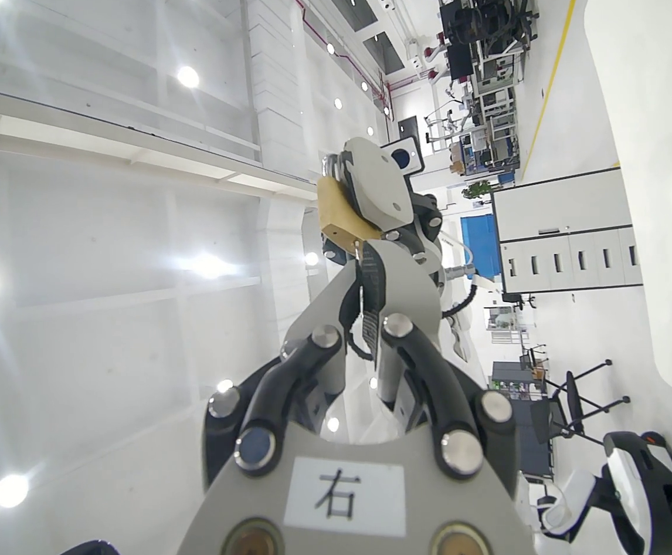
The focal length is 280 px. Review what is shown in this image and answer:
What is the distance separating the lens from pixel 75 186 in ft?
9.12

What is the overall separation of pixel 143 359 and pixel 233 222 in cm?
215.3

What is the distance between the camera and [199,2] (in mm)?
3540

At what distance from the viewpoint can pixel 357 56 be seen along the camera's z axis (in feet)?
21.22

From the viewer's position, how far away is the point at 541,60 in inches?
125.68

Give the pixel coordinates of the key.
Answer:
(359,256)

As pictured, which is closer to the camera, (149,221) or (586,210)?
(586,210)

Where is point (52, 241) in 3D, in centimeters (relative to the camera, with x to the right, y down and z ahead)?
(-286.1, -35.3, 266.4)

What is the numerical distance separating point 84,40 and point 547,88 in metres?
5.54

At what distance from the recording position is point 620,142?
0.37 m

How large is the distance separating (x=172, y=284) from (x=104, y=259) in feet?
2.60

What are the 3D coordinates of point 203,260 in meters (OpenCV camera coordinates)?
(-1.814, -0.238, 3.850)

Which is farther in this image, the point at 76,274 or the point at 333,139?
the point at 333,139

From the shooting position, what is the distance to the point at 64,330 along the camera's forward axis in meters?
2.79

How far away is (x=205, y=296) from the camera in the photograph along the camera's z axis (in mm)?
3890

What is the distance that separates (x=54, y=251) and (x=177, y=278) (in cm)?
127.6

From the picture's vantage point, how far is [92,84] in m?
2.76

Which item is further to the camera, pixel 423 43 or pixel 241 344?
pixel 423 43
